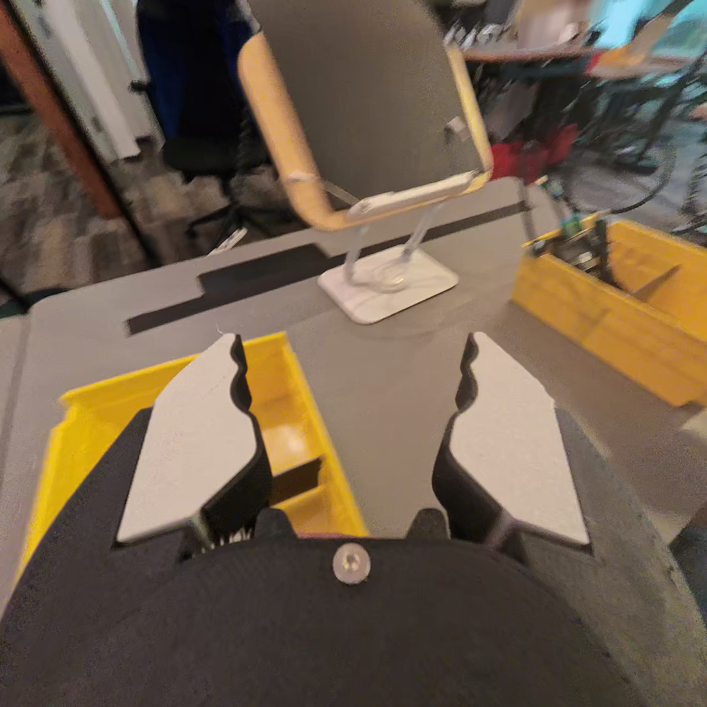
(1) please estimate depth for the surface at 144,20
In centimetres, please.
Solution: 145.6
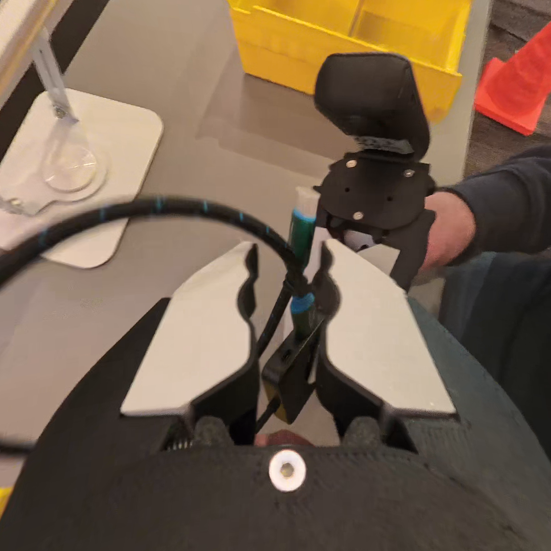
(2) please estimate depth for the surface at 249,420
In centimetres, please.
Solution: 31.8
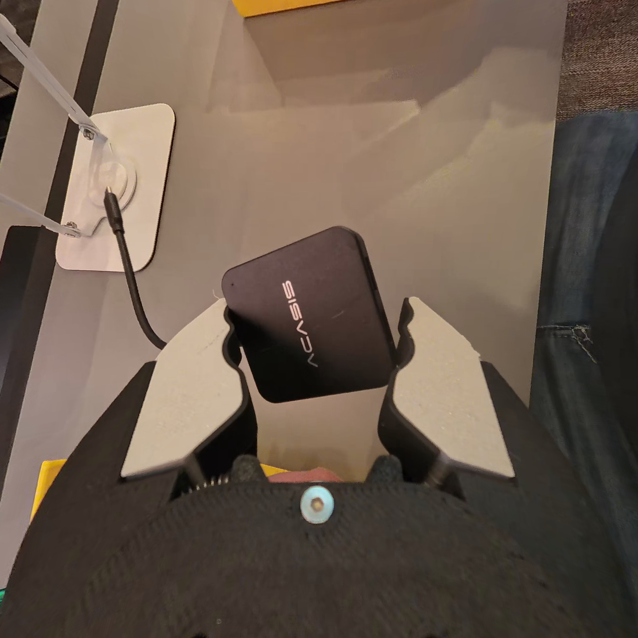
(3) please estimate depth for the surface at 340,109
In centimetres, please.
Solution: 28.7
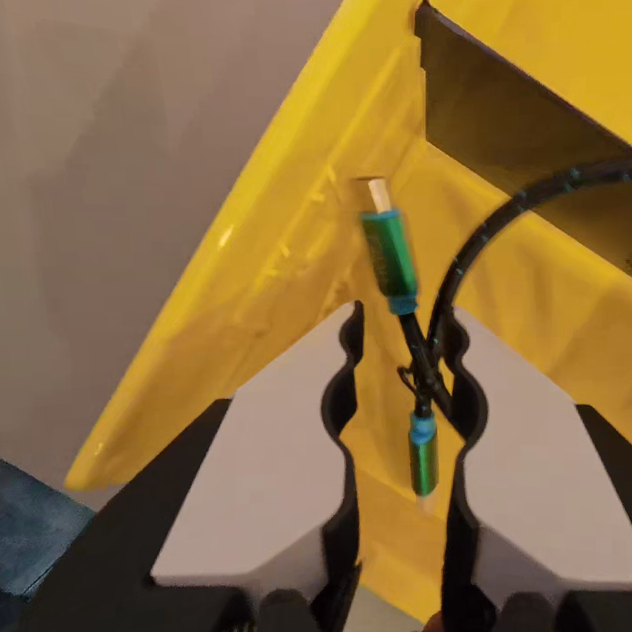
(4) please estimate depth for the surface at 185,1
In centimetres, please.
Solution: 21.9
